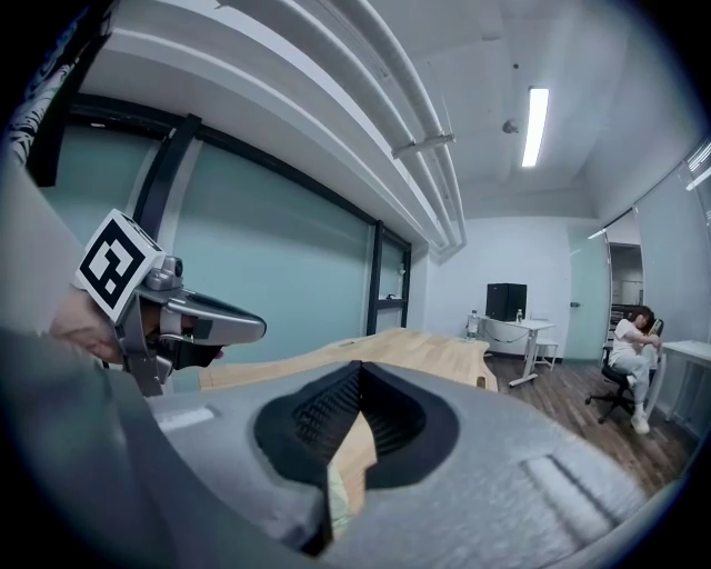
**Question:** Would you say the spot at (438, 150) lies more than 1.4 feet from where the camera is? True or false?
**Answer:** True

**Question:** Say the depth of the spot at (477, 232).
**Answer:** Approximately 9.1 feet.

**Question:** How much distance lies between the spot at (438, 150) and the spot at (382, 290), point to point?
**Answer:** 5.1 feet or so.

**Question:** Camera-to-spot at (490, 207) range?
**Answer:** Its depth is about 8.6 feet.

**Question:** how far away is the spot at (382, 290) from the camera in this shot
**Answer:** The depth is 6.8 feet.

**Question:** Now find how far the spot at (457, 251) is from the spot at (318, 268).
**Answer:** 9.3 feet or so.

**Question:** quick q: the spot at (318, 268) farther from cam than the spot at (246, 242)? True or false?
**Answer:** True

